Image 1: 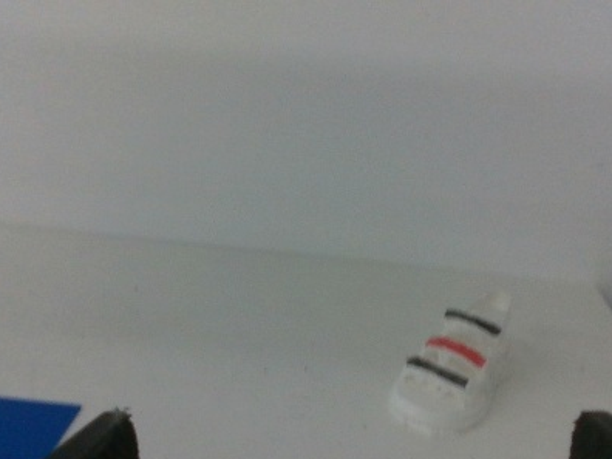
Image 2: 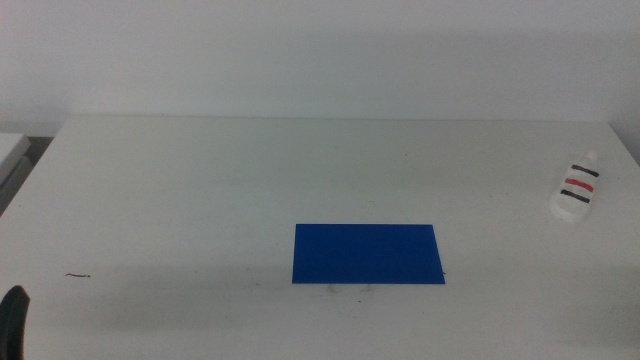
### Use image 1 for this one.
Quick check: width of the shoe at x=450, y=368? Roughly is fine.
0.05 m

